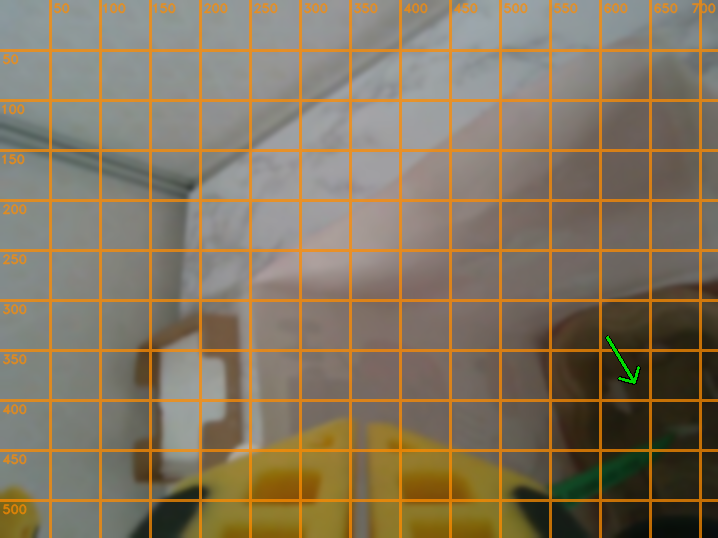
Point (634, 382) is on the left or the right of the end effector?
I'm going with right.
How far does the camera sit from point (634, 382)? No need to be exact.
Roughly 0.28 m from the viewpoint.
